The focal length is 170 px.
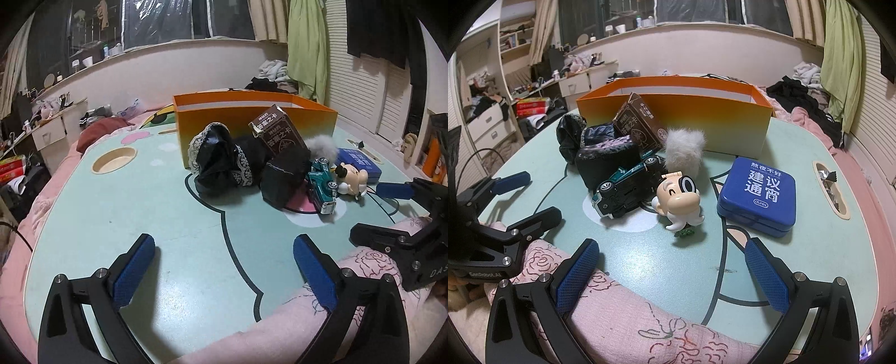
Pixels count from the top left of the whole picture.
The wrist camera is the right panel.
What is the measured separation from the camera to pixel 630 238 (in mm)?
125

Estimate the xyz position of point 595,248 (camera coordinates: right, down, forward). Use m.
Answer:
(-0.050, 0.038, 0.102)

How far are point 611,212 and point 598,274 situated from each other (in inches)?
2.13

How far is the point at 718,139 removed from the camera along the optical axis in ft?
0.602

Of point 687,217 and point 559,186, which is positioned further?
point 559,186

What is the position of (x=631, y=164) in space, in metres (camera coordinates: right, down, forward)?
(-0.033, -0.022, 0.141)

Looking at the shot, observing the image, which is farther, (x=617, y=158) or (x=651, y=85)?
(x=651, y=85)

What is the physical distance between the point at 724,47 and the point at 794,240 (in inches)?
56.31

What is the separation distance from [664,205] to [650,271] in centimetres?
4.6

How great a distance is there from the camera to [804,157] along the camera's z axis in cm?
19.7

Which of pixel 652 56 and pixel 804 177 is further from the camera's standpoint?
pixel 652 56

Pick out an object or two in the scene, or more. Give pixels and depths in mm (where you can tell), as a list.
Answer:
- big-headed figurine (680, 196): 106 mm
- blue tin (759, 193): 122 mm
- pink quilt (627, 316)
- grey fluffy ball (686, 151): 127 mm
- green toy car (627, 185): 128 mm

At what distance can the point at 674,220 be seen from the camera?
111 millimetres

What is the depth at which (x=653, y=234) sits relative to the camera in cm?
12.8

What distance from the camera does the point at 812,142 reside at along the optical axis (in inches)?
9.11

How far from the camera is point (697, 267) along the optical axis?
4.19 inches

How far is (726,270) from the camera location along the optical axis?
0.338 feet

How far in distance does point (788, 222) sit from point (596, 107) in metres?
0.234
